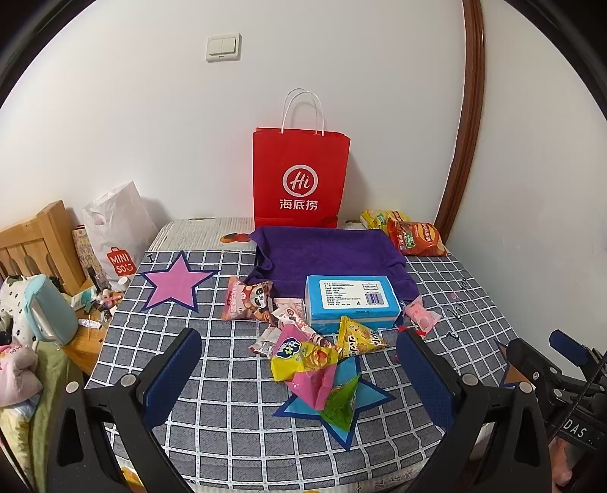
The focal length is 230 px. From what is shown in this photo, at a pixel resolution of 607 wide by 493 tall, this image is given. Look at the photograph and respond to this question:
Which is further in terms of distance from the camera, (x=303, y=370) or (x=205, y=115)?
(x=205, y=115)

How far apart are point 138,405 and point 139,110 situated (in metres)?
0.730

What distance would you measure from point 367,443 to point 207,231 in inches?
24.08

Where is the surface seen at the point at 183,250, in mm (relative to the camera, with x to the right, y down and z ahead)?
(-281, -31, 518)

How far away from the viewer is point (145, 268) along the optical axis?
18.24 inches

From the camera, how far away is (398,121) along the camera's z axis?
570 mm

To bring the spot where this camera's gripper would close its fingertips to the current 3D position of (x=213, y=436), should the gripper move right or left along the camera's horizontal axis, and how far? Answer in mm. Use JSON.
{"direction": "left", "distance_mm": 110}

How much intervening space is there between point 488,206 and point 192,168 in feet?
3.083

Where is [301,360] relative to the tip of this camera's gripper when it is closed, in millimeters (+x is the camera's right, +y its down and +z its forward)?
(4, 91, 152)

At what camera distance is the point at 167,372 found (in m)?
0.071

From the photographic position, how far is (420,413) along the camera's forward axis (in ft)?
0.866

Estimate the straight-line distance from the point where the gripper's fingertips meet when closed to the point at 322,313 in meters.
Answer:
0.232

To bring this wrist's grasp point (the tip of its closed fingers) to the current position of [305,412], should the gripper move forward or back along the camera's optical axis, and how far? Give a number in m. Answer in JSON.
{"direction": "forward", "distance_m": 0.139}

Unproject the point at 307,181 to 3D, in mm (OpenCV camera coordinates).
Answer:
(20, -199, 540)

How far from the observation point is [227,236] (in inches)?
23.74

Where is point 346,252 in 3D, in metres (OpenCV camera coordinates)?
(0.119, -0.028, 0.577)

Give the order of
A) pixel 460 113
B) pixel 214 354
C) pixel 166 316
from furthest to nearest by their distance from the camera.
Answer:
pixel 460 113 → pixel 166 316 → pixel 214 354

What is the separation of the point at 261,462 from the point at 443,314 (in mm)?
438

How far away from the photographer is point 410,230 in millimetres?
594

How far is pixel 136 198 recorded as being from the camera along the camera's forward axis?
514mm

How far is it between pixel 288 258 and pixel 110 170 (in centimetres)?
64.1

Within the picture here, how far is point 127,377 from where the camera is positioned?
0.198ft

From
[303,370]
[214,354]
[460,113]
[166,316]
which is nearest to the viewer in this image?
[303,370]

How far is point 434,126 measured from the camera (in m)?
0.582

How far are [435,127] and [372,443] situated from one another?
858 millimetres

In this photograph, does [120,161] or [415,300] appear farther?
[120,161]
